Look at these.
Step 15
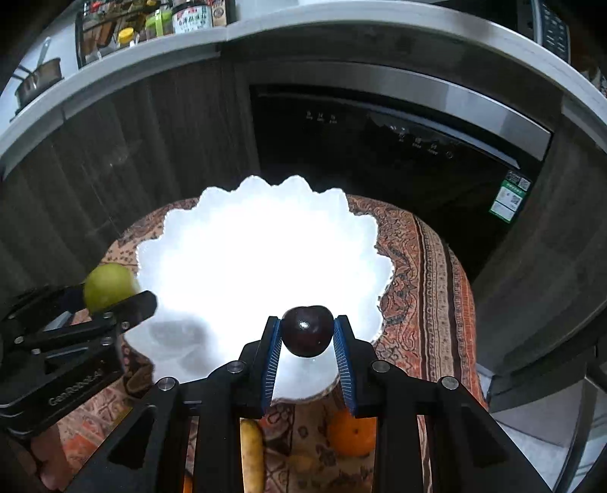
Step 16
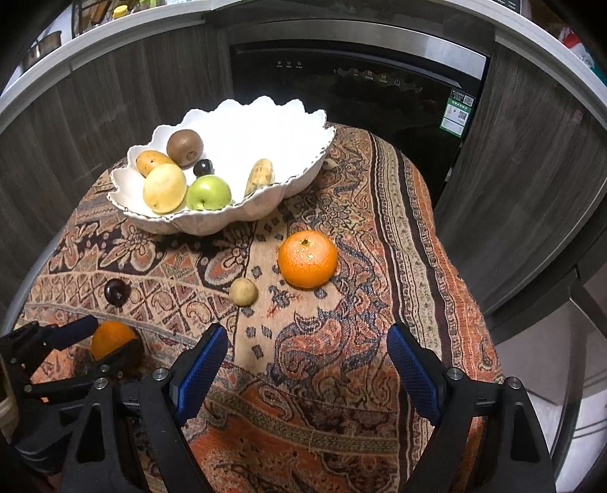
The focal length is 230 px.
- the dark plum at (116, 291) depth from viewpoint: 0.172m
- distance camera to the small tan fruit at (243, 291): 0.175m
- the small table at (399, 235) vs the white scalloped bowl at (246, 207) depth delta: 0.055m
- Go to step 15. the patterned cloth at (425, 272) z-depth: 0.278m
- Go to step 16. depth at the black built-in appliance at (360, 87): 0.357m
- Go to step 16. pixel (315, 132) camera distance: 0.261m
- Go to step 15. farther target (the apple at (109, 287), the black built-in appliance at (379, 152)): the black built-in appliance
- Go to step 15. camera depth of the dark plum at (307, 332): 0.108m
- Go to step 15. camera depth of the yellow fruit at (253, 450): 0.144m
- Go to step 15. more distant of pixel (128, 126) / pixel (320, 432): pixel (128, 126)
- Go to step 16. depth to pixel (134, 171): 0.239m
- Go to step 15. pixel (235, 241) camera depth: 0.302m
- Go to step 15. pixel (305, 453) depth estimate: 0.157m
